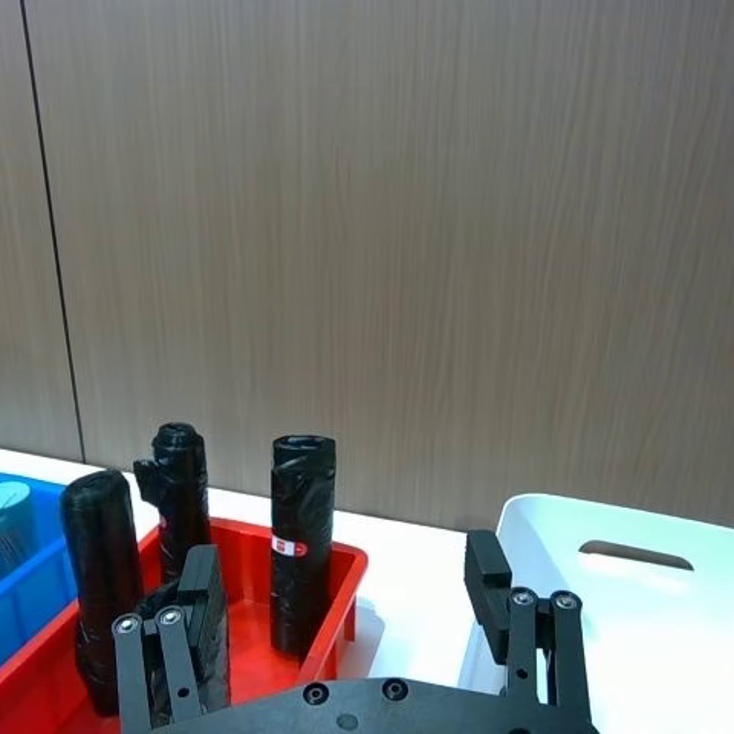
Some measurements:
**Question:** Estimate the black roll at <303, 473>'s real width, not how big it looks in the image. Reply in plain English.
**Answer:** Around 4.1 centimetres, I'd say.

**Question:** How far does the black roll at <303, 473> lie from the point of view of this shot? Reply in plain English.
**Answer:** That's 41.5 centimetres.

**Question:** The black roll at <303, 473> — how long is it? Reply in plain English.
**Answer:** That's around 16.6 centimetres.

